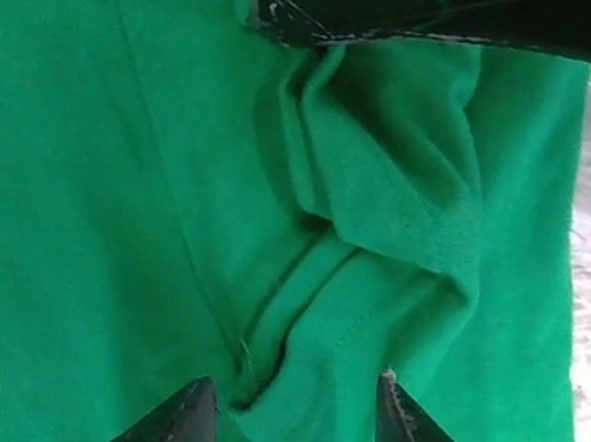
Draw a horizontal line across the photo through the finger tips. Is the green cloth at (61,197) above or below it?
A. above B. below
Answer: A
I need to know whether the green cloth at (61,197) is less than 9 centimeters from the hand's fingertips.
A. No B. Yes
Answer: B
